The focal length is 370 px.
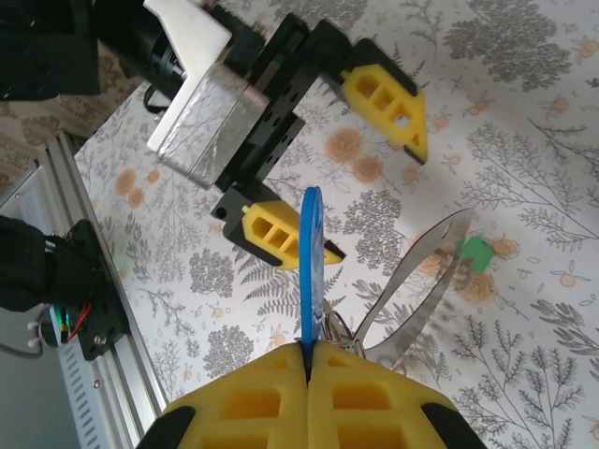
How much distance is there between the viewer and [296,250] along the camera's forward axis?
21.2cm

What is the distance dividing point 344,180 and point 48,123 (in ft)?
1.830

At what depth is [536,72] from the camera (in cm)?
32.6

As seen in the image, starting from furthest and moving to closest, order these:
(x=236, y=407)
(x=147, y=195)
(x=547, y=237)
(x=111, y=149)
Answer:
(x=111, y=149) → (x=147, y=195) → (x=547, y=237) → (x=236, y=407)

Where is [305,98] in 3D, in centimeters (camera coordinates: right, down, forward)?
(0.4, -14.8, 43.0)

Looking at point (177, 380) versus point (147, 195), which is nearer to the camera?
point (177, 380)

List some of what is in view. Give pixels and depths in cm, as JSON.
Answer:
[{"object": "flat blue plastic-headed key", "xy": [311, 243], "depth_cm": 9.0}]

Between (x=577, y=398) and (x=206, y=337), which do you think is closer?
(x=577, y=398)

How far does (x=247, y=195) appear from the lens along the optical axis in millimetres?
205

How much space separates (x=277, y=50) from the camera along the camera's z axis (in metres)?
0.182

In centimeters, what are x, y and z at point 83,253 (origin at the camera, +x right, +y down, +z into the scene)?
(-29.7, 3.9, 49.3)

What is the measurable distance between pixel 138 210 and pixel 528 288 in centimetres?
45.8

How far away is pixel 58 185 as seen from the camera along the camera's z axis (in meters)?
0.597

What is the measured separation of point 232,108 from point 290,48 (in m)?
0.077

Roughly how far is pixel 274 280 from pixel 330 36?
0.832 ft

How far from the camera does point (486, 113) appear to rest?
0.334m

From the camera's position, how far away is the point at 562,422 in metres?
0.249

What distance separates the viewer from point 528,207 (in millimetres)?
297
